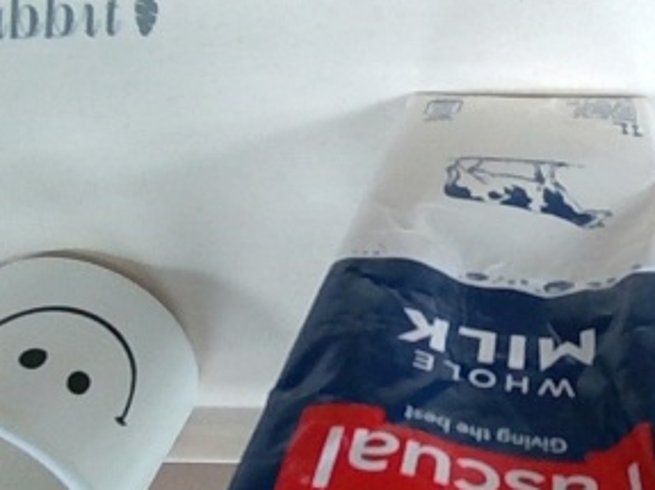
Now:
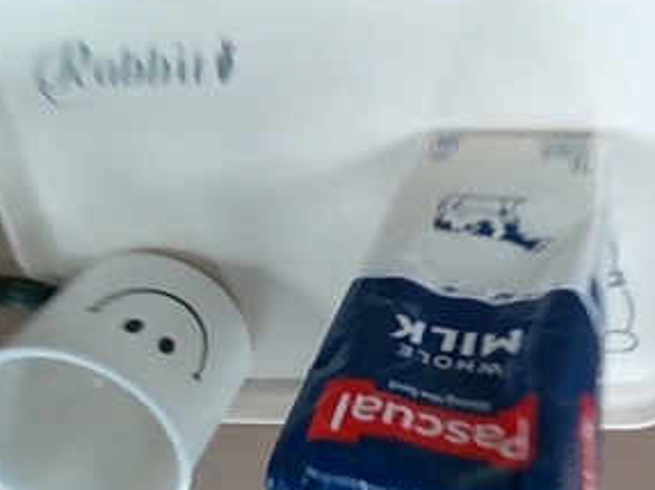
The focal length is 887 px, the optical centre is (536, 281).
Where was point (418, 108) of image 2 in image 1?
[404, 66]
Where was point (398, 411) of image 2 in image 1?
moved
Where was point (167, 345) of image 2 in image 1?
[80, 381]
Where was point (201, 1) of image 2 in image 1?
out of view
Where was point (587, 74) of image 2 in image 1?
[627, 18]
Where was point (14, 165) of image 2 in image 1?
out of view
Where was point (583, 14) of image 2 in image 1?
out of view
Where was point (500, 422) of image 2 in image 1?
moved
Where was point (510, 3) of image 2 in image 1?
out of view
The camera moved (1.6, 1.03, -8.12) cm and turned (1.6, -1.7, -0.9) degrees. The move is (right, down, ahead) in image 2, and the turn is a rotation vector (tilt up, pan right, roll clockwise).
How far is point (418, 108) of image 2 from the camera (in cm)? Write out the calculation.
Same point in image 1: (404, 66)
Lens distortion: small
Without the rotation = (404, 66) rotated by (-1.6, 1.7, 0.9) degrees = (435, 91)
Disparity in x = 435 - 418 = 17 px
Pixels from centre = 435 - 536 = -101 px
Depth = (focal length × move right - pixels from centre × move ahead) / disparity = (887 × 1.6 - (-101) × (-8.12)) / 17 = (1419.2 - 820.12) / 17 = 599.08 / 17 = 35.2 cm
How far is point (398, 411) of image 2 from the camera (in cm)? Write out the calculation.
Same point in image 1: it moved, so can't triangulate
Depth ≈ 20.6 cm
